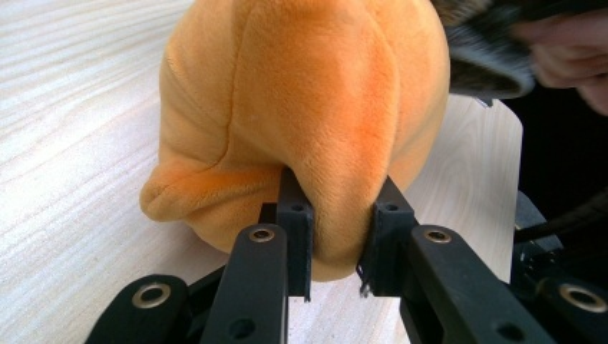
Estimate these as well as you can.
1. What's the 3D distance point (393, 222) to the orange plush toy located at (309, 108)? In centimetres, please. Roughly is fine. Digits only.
4
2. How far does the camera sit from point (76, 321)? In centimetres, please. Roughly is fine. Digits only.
11
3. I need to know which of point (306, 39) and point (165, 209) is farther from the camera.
point (165, 209)
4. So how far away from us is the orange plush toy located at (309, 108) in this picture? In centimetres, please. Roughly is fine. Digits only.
8
